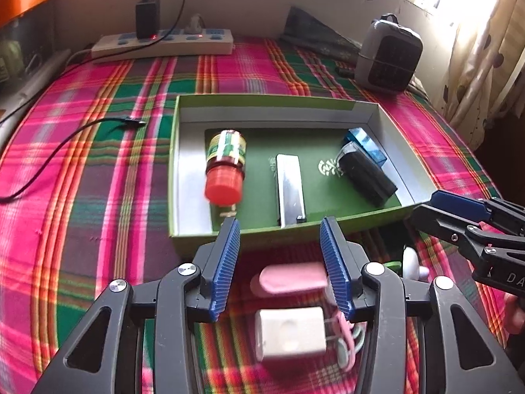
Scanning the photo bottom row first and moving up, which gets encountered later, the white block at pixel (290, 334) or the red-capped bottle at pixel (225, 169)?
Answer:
The red-capped bottle
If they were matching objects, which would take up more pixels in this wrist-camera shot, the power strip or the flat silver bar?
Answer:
The flat silver bar
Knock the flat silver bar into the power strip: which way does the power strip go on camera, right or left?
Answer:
Left
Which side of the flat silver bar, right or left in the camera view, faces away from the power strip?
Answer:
Right
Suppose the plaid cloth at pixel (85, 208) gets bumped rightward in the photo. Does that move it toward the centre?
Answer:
Yes
